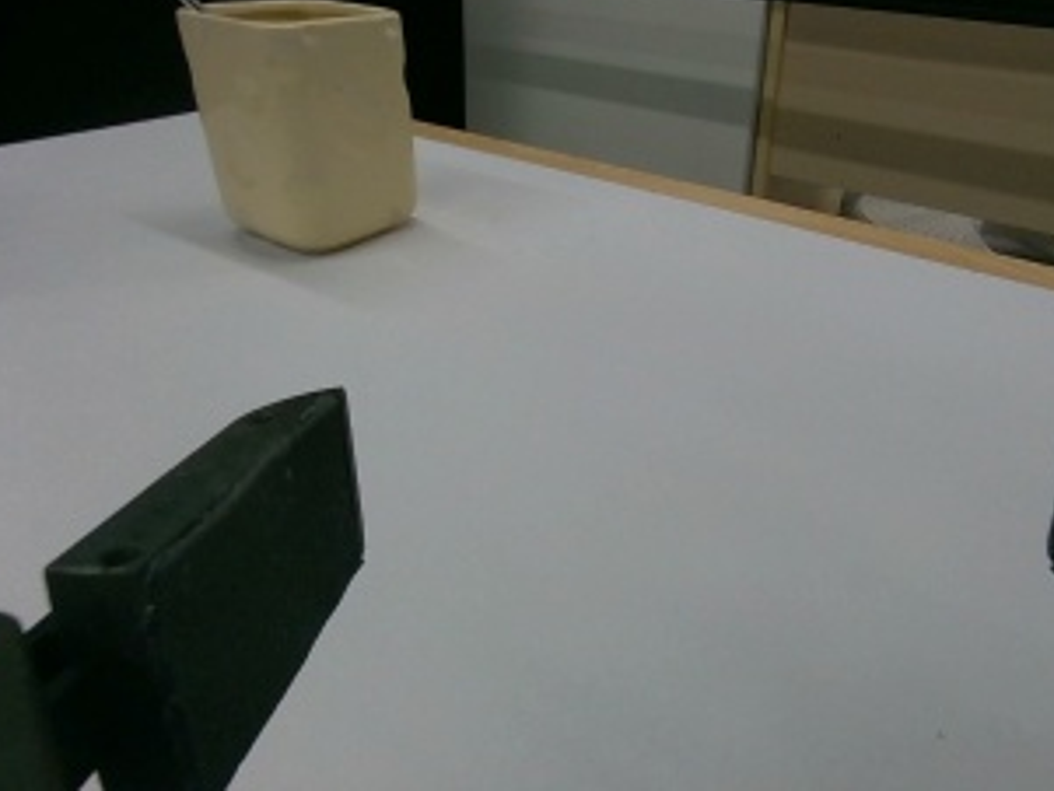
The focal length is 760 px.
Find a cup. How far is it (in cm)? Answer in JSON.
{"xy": [295, 57], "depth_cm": 33.2}
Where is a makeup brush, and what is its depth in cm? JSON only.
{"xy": [187, 1], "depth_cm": 35.2}
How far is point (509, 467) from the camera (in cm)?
24.5
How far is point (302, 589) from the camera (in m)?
0.08
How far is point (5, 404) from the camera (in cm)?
26.4
